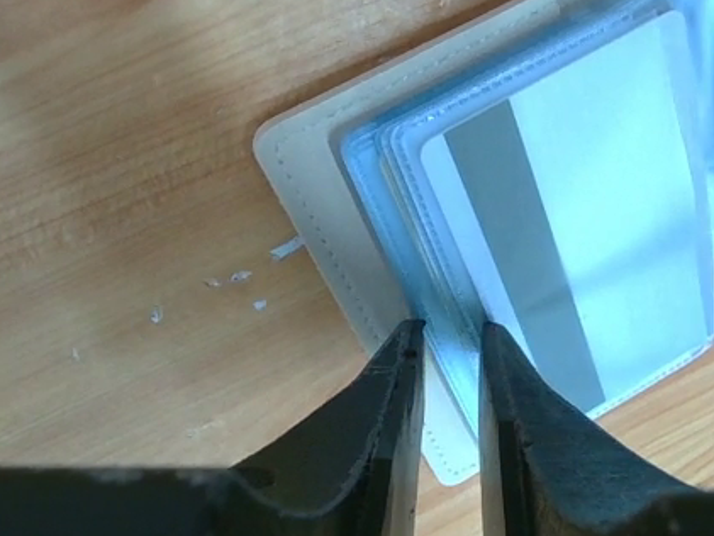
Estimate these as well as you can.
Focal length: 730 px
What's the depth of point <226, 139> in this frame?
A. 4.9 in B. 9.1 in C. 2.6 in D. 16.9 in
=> A
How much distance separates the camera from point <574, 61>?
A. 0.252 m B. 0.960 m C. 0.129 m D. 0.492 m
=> C
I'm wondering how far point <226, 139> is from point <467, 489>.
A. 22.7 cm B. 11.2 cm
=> B
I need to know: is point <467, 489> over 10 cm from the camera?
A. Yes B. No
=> A
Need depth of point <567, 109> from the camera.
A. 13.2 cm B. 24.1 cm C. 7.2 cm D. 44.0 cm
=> A
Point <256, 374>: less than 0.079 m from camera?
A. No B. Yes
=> A
